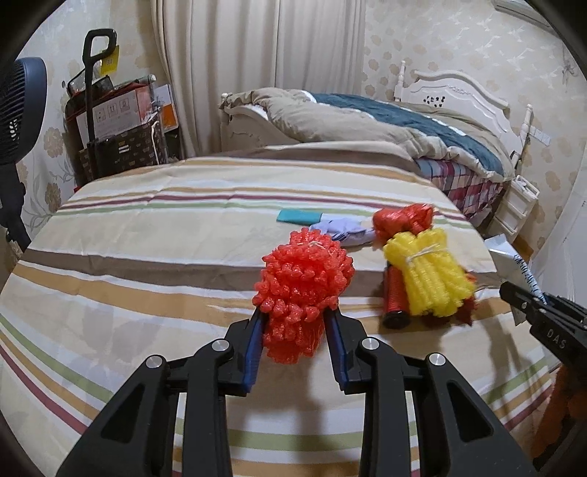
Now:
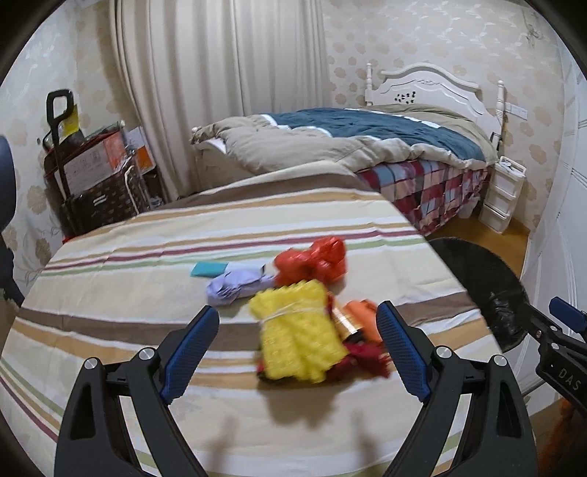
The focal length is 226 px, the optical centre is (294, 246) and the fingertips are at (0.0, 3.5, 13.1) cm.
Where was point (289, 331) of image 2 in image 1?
[436, 267]
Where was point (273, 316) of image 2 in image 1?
[420, 254]
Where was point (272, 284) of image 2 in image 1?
[372, 238]
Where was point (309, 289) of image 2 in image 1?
[438, 237]
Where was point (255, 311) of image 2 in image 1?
[400, 249]
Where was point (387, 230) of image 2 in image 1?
[445, 213]
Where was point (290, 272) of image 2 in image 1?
[390, 229]
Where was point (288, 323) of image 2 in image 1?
[434, 260]
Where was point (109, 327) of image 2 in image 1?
[170, 270]
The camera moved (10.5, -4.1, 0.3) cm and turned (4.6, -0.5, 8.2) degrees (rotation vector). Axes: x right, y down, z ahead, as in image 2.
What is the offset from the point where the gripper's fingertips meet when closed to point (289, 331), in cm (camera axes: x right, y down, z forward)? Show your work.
Match in image 1: (436, 267)
Lens distortion: too large to triangulate
Depth: about 13.4 cm
Right of the camera: about -0.4 cm
Down from the camera: about 5.3 cm
From the fingertips = (right, down, depth) - fingertips = (-0.4, 5.3, 13.4) - (0.0, 3.5, 13.1) = (-0.4, 1.8, 0.3) cm
Between the fingers? no
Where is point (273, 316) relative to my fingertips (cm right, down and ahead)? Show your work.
Match in image 1: (420, 254)
Lens distortion: too large to triangulate
Depth: about 14.1 cm
Right of the camera: about -1.4 cm
Down from the camera: about 4.5 cm
From the fingertips = (right, down, depth) - fingertips = (-1.4, 4.5, 14.1) - (0.0, 3.5, 13.1) = (-1.4, 1.0, 1.0) cm
Between the fingers? maybe
